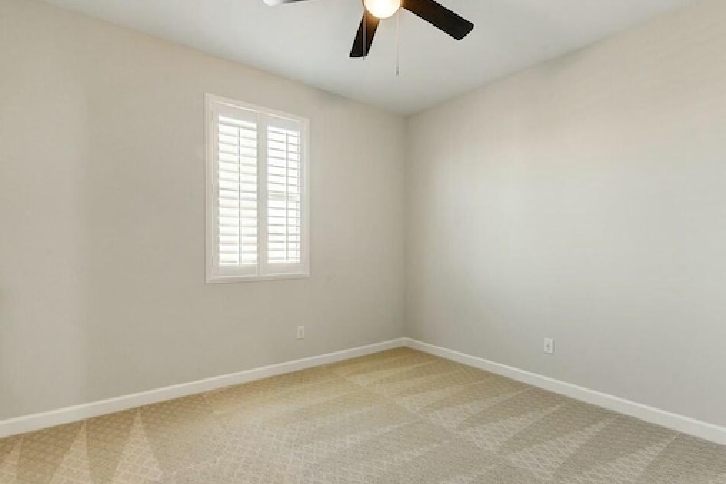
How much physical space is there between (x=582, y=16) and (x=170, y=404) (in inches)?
160

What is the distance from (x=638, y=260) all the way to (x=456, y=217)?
173 cm

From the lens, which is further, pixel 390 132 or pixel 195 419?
pixel 390 132

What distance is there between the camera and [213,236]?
328 centimetres

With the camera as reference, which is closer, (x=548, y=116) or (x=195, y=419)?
(x=195, y=419)

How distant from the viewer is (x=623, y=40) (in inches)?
113

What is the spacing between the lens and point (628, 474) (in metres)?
1.99

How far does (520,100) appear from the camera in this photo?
355 centimetres

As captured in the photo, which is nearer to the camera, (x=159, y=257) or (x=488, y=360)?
(x=159, y=257)

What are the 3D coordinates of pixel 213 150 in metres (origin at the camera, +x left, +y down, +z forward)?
(1.22, -0.74, 3.30)

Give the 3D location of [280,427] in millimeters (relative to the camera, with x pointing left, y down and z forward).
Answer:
(552, 1261, 2576)

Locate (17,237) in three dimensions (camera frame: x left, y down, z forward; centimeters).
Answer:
(218, -2, 253)

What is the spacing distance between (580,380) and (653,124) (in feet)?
6.48

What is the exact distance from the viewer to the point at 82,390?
269 centimetres

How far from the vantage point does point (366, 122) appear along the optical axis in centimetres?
437

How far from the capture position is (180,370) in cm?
310

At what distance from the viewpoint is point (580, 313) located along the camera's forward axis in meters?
3.06

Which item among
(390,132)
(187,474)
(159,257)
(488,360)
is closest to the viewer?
(187,474)

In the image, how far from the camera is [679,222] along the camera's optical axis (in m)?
2.56

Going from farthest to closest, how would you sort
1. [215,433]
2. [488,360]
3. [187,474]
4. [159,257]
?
1. [488,360]
2. [159,257]
3. [215,433]
4. [187,474]

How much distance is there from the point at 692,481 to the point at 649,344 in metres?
0.97

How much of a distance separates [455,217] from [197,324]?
268cm

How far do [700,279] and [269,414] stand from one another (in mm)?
3058
